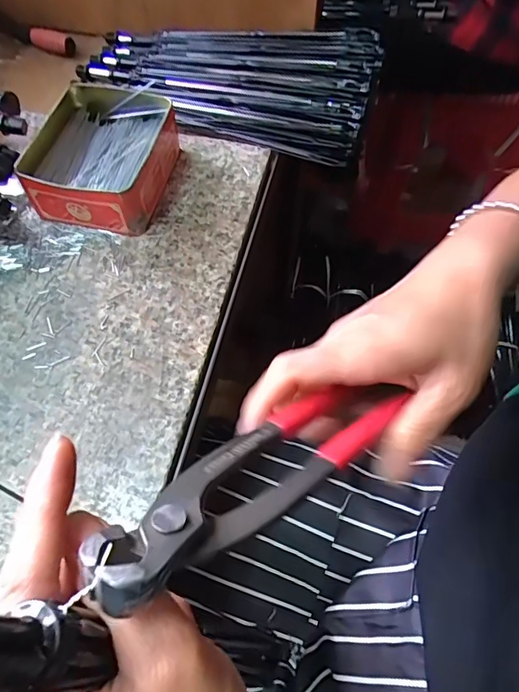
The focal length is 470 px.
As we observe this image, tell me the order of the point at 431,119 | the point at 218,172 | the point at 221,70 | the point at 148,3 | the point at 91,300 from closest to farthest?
1. the point at 91,300
2. the point at 218,172
3. the point at 221,70
4. the point at 148,3
5. the point at 431,119

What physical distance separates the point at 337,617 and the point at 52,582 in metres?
0.294

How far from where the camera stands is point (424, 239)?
4.343 feet

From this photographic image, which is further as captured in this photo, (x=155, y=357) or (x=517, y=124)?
(x=517, y=124)

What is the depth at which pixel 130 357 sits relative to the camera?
33.7 cm

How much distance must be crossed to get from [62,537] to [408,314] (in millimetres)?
166

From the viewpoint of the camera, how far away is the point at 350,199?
1337 millimetres

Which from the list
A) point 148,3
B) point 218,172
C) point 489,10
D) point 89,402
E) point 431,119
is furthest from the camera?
point 431,119

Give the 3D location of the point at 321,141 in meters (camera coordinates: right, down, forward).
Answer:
(0.057, -0.186, 0.423)

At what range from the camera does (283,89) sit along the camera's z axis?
45.1cm

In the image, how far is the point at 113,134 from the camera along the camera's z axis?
0.410 meters

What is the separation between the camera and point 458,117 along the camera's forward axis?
1011 mm

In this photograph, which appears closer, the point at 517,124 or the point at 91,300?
the point at 91,300

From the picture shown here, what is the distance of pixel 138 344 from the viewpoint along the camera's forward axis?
1.123 ft

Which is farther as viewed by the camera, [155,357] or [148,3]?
[148,3]

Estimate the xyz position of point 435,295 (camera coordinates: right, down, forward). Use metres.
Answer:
(0.083, -0.024, 0.220)

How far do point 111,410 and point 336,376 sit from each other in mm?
177

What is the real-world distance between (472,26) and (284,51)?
51.7cm

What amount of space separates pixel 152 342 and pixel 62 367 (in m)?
0.065

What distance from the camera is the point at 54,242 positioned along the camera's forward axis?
1.267ft

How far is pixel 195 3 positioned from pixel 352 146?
26.5 centimetres

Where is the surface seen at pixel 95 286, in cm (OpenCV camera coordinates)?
(-12.9, -4.7, 36.7)

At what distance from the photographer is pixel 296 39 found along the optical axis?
1.551ft
